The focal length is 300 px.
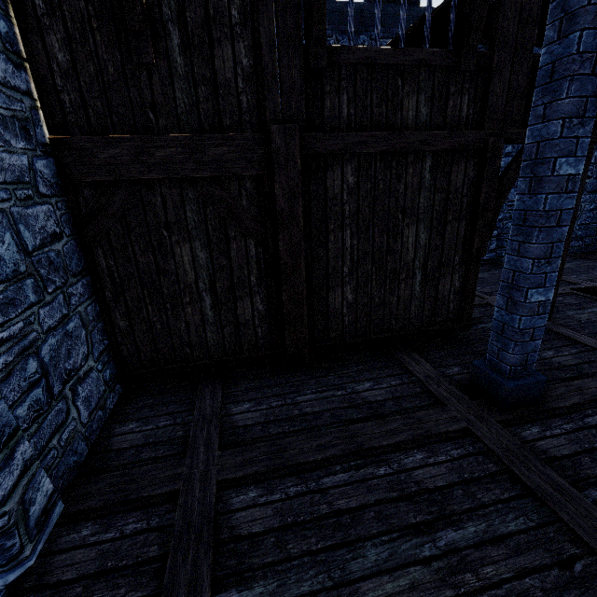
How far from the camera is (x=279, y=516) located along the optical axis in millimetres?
2457

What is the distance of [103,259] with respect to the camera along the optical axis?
3.63m

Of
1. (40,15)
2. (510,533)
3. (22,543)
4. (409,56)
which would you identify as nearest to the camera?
(22,543)

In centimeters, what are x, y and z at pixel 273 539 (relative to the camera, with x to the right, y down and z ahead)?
(-19, 185, 229)

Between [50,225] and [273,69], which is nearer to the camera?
[50,225]

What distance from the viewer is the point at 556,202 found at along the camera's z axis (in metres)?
2.78

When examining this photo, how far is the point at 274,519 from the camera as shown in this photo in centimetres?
244

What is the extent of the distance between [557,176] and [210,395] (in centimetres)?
442

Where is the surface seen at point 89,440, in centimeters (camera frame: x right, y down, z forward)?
(-227, 154, 324)

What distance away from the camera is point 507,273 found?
10.6ft

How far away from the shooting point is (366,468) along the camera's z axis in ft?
9.31

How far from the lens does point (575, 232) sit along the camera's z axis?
10211 mm

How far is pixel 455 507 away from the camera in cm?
245

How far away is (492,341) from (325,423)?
2209 millimetres

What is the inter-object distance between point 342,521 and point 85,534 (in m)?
2.07

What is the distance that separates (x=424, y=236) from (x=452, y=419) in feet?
8.23

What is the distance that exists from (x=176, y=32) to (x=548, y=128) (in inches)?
147

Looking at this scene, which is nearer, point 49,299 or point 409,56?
point 49,299

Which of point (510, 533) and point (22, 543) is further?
point (510, 533)

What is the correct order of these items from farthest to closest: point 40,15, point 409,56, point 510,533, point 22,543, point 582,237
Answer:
1. point 582,237
2. point 409,56
3. point 40,15
4. point 510,533
5. point 22,543

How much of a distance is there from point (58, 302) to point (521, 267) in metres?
4.71

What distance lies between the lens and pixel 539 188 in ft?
9.19

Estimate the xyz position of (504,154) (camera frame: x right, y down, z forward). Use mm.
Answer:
(6072, -4255, 8812)
